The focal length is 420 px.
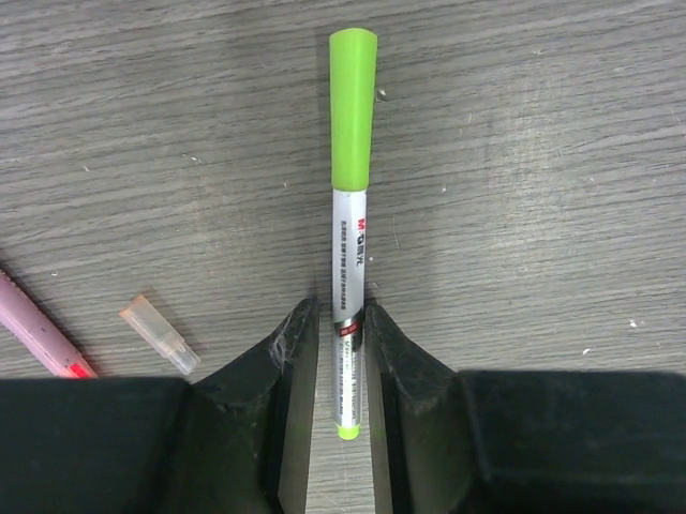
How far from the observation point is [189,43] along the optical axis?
0.387 feet

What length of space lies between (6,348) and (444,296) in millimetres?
168

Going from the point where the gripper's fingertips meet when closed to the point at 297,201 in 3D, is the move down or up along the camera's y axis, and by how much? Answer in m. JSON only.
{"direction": "up", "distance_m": 0.035}

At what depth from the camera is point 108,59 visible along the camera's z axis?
0.394 ft

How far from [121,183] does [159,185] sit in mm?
12

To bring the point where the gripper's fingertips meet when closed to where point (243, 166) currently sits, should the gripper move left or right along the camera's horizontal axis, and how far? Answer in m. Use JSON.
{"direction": "left", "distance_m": 0.029}

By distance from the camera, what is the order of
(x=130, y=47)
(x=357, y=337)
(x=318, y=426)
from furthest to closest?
(x=318, y=426) > (x=357, y=337) > (x=130, y=47)

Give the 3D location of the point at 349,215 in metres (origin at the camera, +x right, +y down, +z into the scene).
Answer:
(0.002, -0.013, 0.124)

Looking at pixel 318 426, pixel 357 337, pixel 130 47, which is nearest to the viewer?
pixel 130 47

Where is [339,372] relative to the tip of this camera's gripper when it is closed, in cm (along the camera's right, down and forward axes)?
(0.1, 2.3, 0.0)

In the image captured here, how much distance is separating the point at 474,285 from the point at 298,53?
9.3 cm

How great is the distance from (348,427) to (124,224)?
109 mm

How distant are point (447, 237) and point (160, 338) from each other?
0.11 meters

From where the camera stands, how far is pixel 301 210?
13.7 cm

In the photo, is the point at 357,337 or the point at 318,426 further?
the point at 318,426

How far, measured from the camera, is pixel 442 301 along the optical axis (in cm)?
14.8

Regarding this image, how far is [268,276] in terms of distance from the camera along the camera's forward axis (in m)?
0.15

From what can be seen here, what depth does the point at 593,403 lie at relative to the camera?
1.33 inches

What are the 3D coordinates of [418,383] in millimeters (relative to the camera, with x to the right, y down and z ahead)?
(14, 23, 77)

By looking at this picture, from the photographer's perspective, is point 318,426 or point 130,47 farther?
point 318,426

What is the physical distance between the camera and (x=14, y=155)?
0.13 m

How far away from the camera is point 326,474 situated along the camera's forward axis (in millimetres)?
184

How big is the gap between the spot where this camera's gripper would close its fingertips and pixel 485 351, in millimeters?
58

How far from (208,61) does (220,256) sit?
61mm

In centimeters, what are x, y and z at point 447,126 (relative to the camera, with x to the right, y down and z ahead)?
(3.1, -3.9, 12.5)

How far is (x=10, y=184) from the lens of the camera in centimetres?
13.5

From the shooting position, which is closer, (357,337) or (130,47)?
(130,47)
